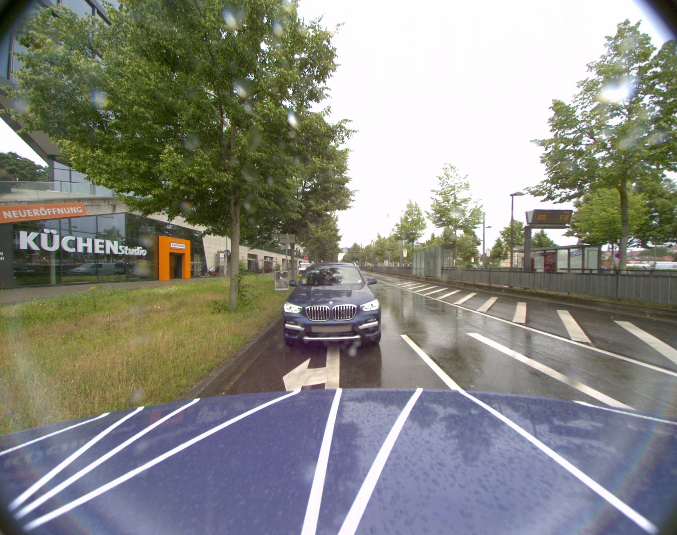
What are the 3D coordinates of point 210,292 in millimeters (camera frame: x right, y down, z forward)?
(-6382, 1100, 11721)

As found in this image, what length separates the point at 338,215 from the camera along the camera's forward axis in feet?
122

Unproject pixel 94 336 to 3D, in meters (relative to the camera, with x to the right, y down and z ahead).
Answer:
(-5.01, 1.35, 4.87)

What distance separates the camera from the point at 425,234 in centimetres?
2616

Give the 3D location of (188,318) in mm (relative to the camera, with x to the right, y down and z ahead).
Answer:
(-3870, 1238, 6078)

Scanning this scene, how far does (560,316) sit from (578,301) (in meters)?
1.41

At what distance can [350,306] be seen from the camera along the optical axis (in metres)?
4.12

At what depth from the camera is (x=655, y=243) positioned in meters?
22.9

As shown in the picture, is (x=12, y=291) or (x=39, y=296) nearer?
(x=39, y=296)

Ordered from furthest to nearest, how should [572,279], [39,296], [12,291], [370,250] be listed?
[370,250] > [12,291] > [39,296] > [572,279]

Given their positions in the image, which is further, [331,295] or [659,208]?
[659,208]

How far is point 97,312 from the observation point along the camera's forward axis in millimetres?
7023

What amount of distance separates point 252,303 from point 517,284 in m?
11.5

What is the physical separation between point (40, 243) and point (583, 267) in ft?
123

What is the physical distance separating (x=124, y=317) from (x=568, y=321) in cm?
1240

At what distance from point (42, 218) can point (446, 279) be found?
25130 millimetres

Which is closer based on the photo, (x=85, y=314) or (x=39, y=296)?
(x=85, y=314)

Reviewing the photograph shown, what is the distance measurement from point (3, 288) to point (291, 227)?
15023mm

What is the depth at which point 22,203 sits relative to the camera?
40.8 feet

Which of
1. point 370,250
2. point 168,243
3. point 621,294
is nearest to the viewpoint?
point 621,294

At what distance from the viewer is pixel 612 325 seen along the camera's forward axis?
6238 millimetres

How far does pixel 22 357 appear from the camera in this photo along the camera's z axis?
12.0 ft

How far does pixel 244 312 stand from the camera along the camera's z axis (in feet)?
23.1
